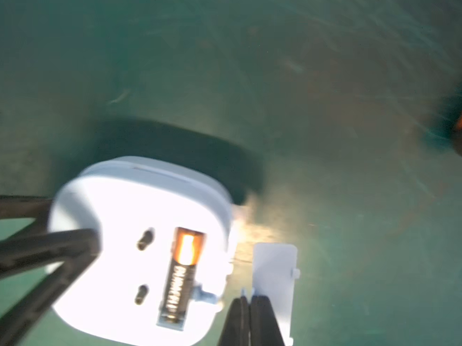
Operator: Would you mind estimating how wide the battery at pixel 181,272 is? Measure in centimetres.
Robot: About 1.3cm across.
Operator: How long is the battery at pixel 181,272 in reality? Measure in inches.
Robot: It measures roughly 2.0in.
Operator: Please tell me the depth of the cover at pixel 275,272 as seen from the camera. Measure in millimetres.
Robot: 94mm or so.
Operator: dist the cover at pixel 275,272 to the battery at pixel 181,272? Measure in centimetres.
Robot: Close to 5.0cm.
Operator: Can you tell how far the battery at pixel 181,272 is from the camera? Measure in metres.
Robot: Around 0.117m.
